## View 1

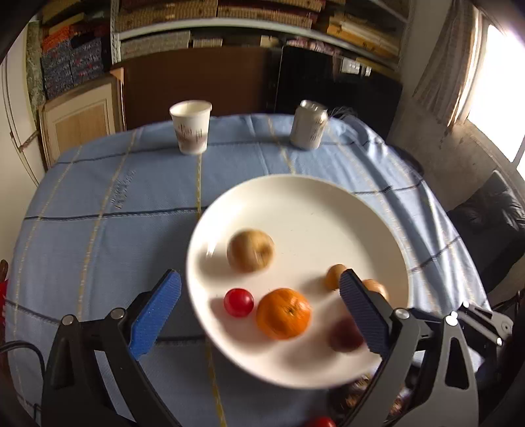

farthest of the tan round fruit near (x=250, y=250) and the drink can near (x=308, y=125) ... drink can
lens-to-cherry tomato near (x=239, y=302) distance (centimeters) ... 16.3
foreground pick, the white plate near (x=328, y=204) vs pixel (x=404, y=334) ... pixel (x=404, y=334)
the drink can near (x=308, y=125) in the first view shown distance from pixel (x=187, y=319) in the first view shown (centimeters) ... 36.4
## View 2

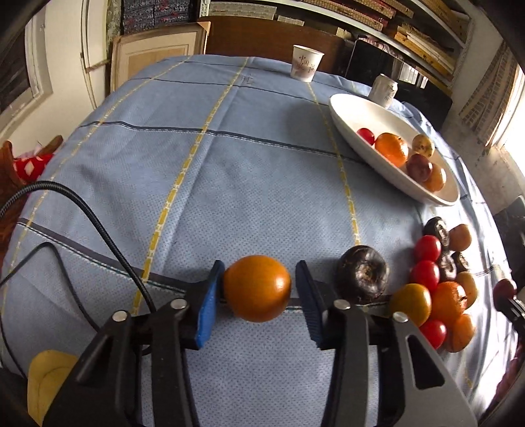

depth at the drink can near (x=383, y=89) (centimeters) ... 36.9
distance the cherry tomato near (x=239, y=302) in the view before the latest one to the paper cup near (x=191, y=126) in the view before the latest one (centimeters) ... 27.3
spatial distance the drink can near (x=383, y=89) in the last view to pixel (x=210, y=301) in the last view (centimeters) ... 57.3
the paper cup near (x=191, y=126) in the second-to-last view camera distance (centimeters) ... 29.4
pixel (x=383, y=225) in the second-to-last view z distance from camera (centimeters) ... 24.0
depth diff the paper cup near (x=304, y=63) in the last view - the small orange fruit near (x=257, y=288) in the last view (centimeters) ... 25.5
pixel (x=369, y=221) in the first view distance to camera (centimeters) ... 25.2
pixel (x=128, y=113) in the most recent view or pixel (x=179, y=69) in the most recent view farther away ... pixel (x=179, y=69) in the most recent view
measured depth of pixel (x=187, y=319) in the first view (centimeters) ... 17.2
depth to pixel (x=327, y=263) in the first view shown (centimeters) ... 22.7
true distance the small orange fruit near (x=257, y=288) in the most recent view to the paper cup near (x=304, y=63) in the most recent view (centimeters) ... 46.5
